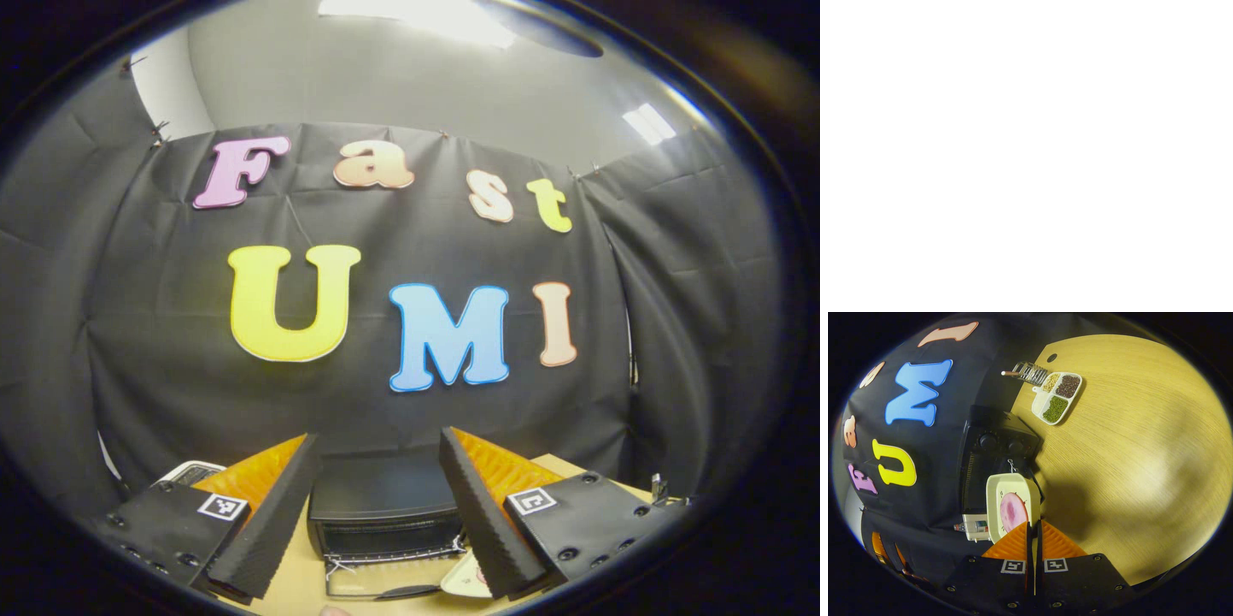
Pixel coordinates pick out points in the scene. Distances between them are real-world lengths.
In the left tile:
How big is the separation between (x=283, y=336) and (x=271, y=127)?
87.3 cm

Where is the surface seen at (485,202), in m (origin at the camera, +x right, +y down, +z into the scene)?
(0.270, -0.407, 0.852)

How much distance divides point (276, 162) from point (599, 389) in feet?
5.022

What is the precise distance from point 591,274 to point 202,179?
1496mm

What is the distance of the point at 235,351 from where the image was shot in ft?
1.885

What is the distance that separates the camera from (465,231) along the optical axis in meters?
0.809

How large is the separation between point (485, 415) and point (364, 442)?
36.7cm

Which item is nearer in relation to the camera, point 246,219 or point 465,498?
point 465,498

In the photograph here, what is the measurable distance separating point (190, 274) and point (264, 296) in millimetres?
244

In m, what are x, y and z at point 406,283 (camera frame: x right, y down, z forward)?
(-0.007, -0.075, 0.738)

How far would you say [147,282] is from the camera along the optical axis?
19.89 inches

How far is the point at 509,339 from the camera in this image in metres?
0.801

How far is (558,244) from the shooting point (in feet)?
3.015

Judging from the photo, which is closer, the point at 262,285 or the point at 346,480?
the point at 346,480

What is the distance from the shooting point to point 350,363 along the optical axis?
0.663 metres

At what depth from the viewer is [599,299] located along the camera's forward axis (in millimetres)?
936

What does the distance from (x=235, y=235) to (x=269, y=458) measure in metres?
0.731

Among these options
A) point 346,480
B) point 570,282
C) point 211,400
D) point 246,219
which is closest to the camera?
point 346,480

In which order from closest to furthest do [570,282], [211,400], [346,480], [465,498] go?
1. [465,498]
2. [346,480]
3. [211,400]
4. [570,282]

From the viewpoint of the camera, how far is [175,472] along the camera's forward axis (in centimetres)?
31.9

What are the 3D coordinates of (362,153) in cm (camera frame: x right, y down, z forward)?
(-13.8, -59.0, 77.2)

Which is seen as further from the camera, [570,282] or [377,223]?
[570,282]

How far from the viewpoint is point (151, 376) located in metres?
0.472
